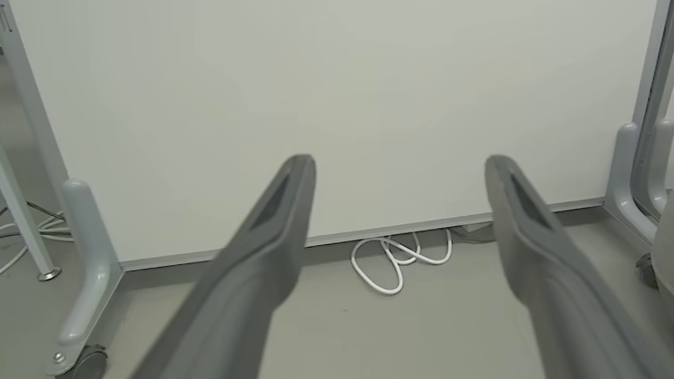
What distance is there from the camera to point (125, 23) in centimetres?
63.8

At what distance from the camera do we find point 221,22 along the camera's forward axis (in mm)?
638

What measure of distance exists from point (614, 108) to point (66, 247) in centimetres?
114.1

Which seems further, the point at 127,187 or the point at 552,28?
the point at 127,187

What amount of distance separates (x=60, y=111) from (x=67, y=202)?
5.88 inches

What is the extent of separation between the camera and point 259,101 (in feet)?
2.307

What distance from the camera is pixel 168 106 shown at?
703 millimetres

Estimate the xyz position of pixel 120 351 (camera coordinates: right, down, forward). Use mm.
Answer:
(-333, 250, 786)

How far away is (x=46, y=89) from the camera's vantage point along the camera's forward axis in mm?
685

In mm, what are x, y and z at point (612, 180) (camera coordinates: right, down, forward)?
(547, -13, 813)

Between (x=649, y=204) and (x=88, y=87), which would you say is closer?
(x=88, y=87)

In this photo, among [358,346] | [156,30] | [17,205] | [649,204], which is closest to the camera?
[156,30]

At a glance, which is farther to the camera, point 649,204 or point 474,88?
point 649,204

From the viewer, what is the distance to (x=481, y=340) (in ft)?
2.289

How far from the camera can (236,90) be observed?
27.26 inches

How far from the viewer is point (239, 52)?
26.05 inches

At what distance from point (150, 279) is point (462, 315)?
22.94 inches

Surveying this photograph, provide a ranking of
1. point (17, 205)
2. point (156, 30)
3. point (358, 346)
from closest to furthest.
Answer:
point (156, 30), point (358, 346), point (17, 205)

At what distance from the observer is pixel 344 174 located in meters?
0.779

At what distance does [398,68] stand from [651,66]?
46.1 cm

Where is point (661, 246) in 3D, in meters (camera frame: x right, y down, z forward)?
(0.465, 0.087, 0.582)

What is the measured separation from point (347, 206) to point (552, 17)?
1.551 ft

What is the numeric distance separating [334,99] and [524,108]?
12.90 inches
